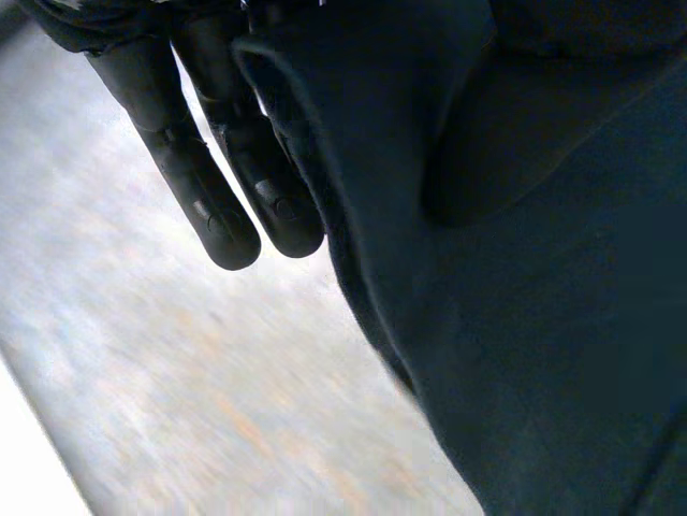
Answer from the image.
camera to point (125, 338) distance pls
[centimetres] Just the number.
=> 66.3
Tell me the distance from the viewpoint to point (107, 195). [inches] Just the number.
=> 31.4
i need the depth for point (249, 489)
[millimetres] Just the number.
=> 532
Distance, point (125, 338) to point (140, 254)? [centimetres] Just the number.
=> 14.6
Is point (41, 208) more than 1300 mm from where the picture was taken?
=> No.
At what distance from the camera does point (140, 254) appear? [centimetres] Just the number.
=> 72.1
